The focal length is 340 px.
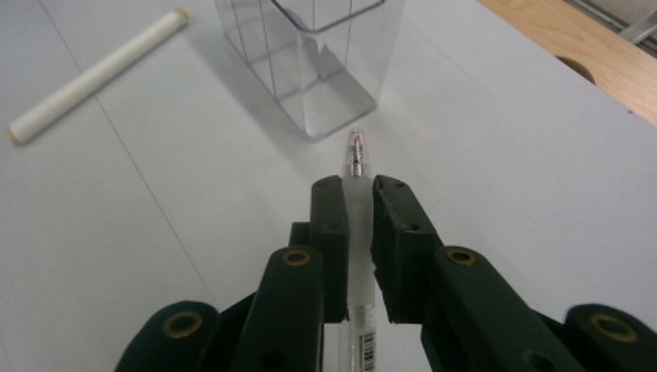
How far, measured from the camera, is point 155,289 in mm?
177

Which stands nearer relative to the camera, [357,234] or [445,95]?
[357,234]

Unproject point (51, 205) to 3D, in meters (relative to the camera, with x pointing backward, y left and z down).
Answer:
(-0.196, 0.161, 0.011)

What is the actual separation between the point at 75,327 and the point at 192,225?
0.074m

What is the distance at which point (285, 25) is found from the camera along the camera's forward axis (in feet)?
0.493

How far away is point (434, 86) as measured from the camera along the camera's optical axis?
0.796ft

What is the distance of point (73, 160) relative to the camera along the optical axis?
0.209 m

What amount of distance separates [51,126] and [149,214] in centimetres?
9.9

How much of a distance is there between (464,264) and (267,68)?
0.179m

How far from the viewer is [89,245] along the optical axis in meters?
0.186

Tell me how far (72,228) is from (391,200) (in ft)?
0.627

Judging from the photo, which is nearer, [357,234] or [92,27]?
[357,234]

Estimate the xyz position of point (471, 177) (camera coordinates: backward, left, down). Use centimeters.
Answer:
(-21.1, -9.1, -0.6)

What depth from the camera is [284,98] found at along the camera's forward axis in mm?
212

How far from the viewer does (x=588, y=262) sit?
19.0cm

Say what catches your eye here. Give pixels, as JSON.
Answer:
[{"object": "clear pen", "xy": [355, 166]}]

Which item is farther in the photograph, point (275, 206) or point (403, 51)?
point (403, 51)

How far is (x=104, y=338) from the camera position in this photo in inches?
6.53
